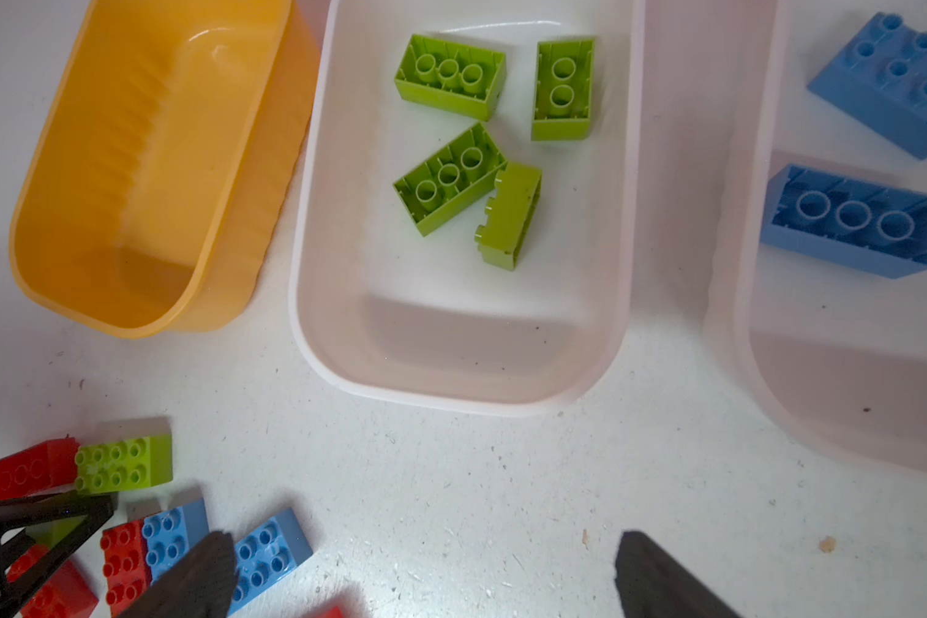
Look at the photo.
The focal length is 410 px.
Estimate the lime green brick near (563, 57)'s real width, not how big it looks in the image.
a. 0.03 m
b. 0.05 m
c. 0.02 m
a
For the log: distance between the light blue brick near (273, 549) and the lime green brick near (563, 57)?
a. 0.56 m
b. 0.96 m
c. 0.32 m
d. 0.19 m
c
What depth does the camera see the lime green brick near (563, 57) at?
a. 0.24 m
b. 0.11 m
a
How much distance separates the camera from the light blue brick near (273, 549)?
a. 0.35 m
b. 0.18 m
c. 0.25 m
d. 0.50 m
c
